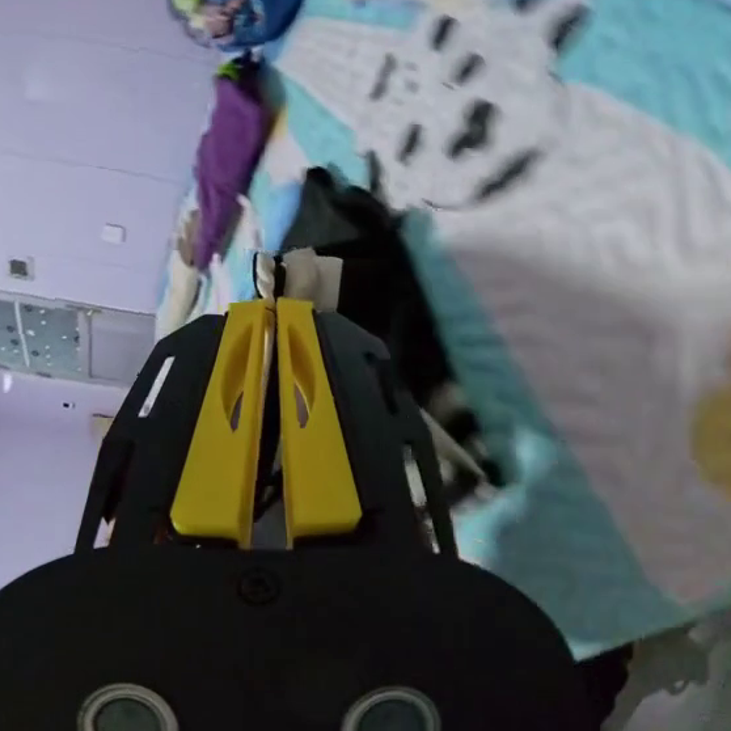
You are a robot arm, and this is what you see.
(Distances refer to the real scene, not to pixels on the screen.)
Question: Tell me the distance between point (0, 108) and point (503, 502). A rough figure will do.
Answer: About 168 centimeters.

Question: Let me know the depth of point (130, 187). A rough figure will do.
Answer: About 112 centimeters.

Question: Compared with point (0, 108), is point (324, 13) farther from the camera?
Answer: Nope.

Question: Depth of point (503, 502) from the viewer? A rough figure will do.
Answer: About 12 centimeters.

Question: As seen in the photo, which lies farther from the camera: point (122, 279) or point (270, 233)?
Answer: Point (122, 279).

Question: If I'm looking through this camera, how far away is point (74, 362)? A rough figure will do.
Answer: About 179 centimeters.

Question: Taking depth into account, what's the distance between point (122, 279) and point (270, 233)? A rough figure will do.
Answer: About 151 centimeters.

